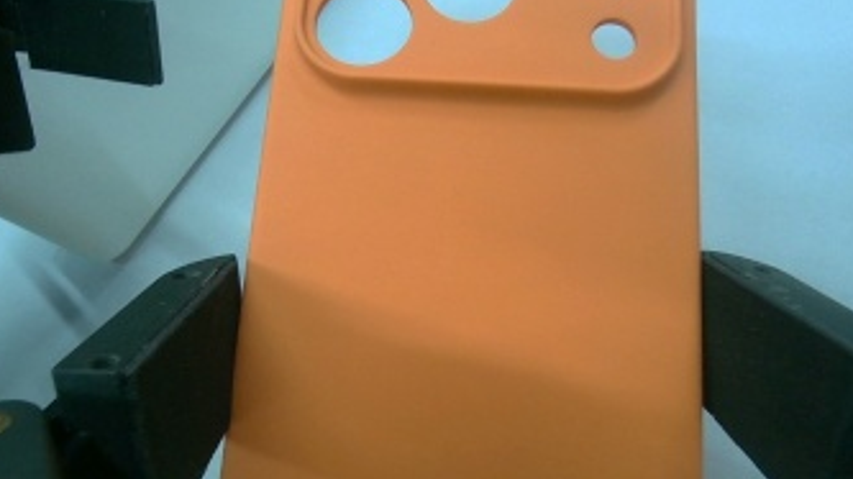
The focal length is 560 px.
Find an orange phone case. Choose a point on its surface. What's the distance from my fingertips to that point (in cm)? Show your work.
Where the fingertips would meet: pixel (468, 329), depth ≈ 11.2 cm
Orange phone case: pixel (459, 467), depth ≈ 8.0 cm
Forward = object depth − fingertip depth = 8.0 − 11.2 = -3.2 cm
Right of the fingertips ≈ -0.4 cm
Down from the fingertips ≈ 1.8 cm
Straight-line distance = √(forward² + right² + down²) = √((-3.2)² + (-0.4)² + 1.8²) = 3.7 cm
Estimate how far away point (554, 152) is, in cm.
8.4
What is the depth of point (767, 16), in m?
0.189
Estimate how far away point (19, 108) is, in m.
0.108
